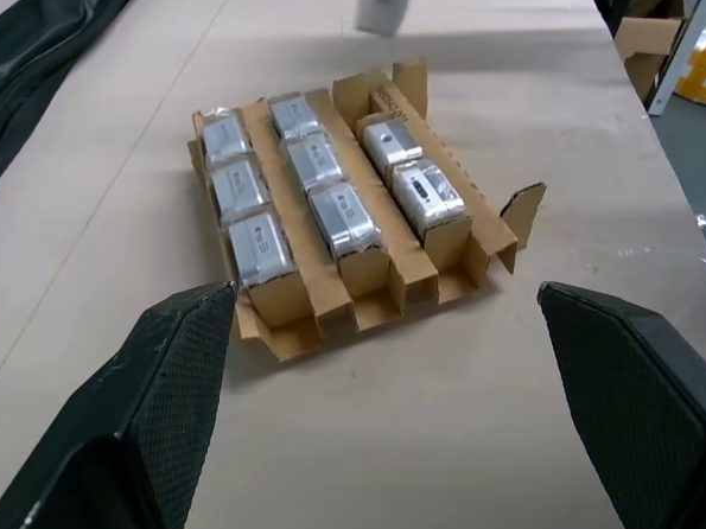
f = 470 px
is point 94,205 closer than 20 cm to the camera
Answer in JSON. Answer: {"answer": false}
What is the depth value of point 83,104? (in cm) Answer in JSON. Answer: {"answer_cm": 39.3}
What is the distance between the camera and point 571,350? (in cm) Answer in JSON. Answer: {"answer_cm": 9.0}
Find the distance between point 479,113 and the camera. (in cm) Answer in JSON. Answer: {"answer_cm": 34.3}
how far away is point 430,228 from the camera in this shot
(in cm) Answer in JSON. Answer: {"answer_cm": 22.7}
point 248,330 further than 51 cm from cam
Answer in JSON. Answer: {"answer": false}
